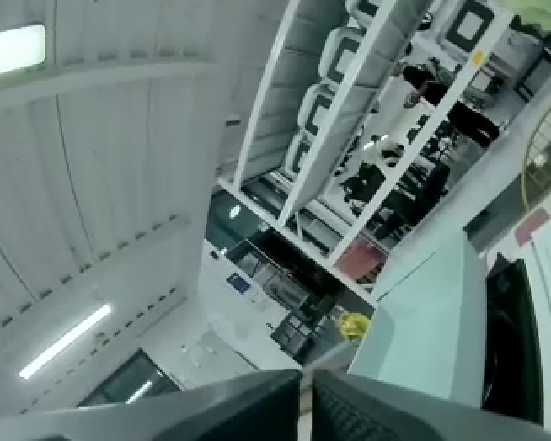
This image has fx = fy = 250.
[INFO] shallower of the surface at (x=255, y=236) and the surface at (x=457, y=214): surface at (x=457, y=214)
[INFO] distance camera to the surface at (x=196, y=243) (meters): 3.5
[INFO] Distance (the surface at (x=177, y=214), the surface at (x=268, y=261)) (meters): 2.2
[INFO] far object the surface at (x=177, y=214) vs the surface at (x=268, y=261): surface at (x=268, y=261)
